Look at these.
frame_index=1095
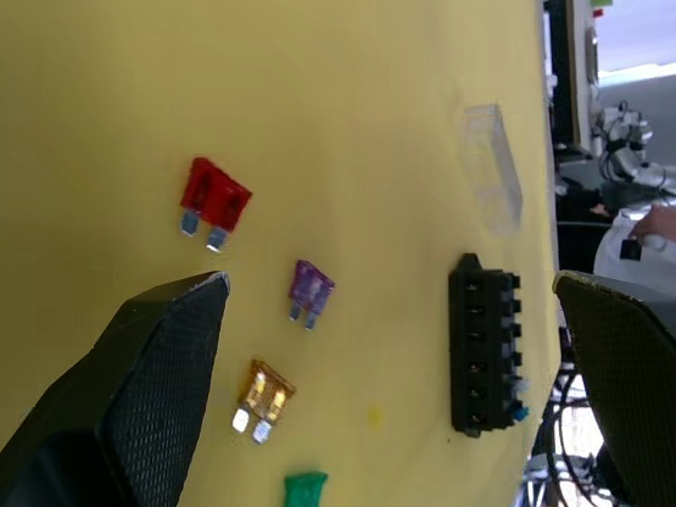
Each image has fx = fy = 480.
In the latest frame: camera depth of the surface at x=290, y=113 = 150 millimeters
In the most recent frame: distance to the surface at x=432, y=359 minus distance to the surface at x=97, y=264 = 152 millimeters
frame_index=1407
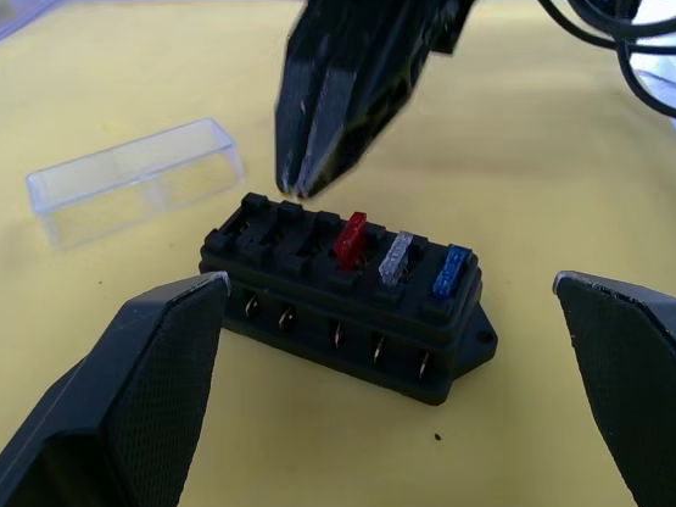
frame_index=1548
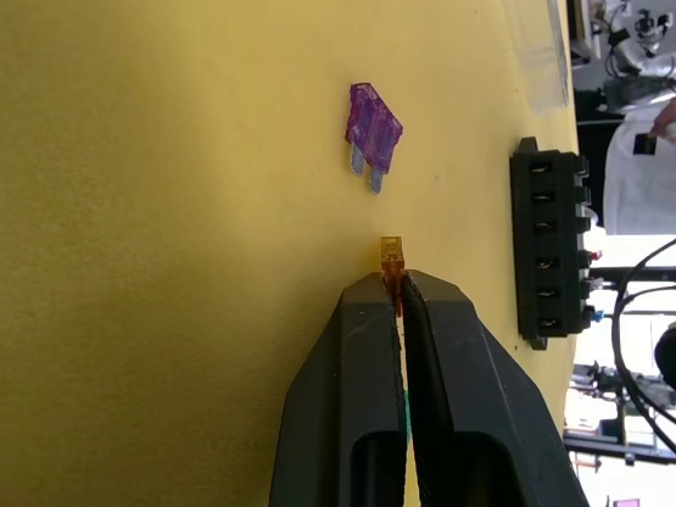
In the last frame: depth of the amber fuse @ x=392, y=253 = 104 millimeters
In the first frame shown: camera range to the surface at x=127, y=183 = 101 millimeters
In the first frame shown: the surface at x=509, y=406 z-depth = 266 millimeters
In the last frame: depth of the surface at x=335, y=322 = 81 millimeters
